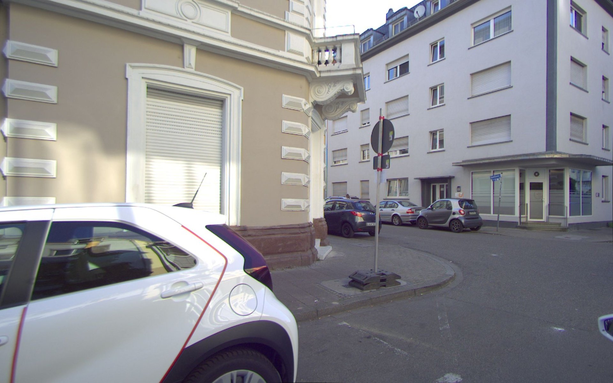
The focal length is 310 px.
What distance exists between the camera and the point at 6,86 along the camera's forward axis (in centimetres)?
438

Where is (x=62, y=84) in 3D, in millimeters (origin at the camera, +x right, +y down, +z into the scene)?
(-3748, -1595, 4789)

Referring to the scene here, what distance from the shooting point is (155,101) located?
5.71 m

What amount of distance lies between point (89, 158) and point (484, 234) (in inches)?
516

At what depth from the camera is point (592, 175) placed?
57.5ft

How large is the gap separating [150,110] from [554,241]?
12.8 m

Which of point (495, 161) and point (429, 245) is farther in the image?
point (495, 161)

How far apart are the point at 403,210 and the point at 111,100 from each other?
49.8 feet

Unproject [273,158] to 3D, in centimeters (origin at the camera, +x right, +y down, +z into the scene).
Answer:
(-75, -73, 666)

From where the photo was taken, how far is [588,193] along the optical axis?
1725cm

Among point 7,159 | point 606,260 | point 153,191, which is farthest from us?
point 606,260

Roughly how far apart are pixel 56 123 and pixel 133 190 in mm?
1395

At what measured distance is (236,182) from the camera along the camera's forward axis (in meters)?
6.18

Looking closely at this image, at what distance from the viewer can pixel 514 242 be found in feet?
34.3

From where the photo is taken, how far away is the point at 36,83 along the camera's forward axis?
15.0 ft

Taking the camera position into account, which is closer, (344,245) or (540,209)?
(344,245)

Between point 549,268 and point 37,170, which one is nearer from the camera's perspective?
point 37,170

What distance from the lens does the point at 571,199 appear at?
15945mm

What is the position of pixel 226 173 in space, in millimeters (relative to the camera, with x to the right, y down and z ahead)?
(-1624, -381, 6172)

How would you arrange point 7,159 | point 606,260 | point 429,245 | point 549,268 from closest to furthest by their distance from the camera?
1. point 7,159
2. point 549,268
3. point 606,260
4. point 429,245

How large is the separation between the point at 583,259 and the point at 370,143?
6.40 meters

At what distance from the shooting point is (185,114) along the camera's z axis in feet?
19.5

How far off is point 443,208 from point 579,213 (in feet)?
26.2
